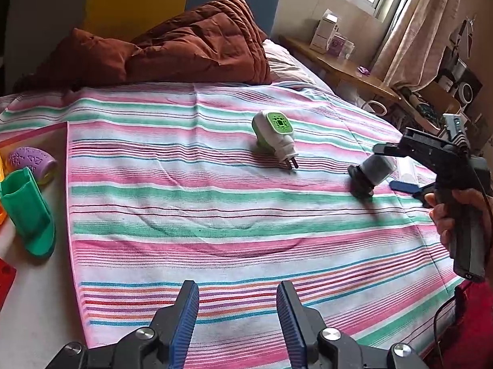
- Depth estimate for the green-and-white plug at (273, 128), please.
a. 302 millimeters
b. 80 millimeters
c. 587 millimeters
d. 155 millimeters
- a
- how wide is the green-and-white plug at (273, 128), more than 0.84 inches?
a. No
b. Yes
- b
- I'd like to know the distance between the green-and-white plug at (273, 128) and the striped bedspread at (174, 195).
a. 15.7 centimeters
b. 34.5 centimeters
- a
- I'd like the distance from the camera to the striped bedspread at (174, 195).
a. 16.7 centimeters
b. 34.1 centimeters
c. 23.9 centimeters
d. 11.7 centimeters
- c
